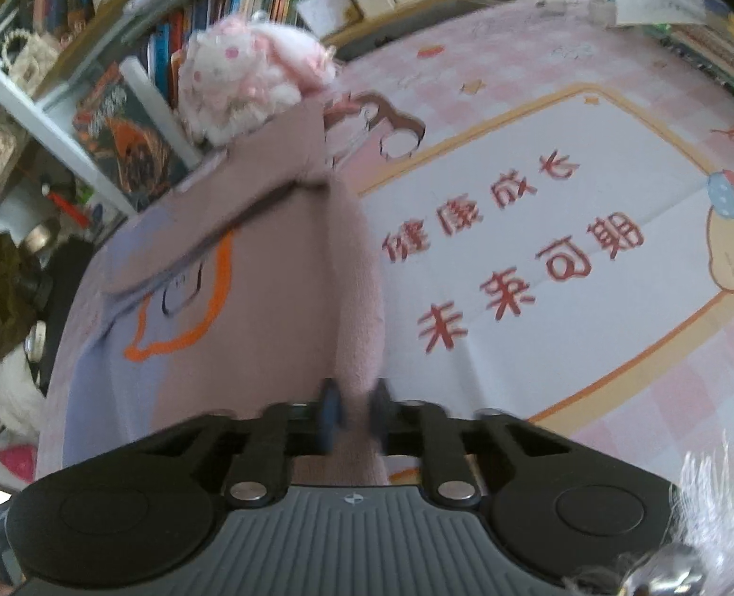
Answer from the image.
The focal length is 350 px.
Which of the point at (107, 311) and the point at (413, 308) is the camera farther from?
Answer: Given the point at (107, 311) and the point at (413, 308), the farther one from the lens is the point at (107, 311).
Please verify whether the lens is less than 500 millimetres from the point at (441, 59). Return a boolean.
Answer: true
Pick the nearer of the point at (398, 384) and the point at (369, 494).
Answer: The nearer to the camera, of the point at (398, 384) and the point at (369, 494), is the point at (369, 494).
